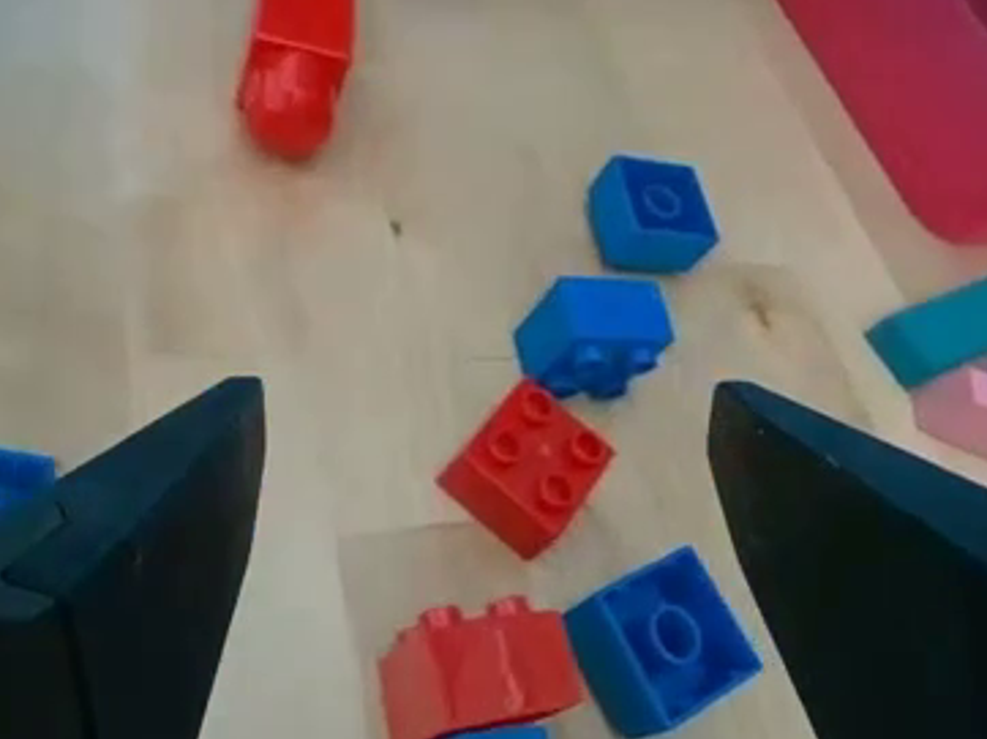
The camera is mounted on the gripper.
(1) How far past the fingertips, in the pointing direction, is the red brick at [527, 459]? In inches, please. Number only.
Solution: 3.7
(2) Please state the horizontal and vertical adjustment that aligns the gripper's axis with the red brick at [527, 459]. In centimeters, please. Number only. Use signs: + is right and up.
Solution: 1.9, -6.2
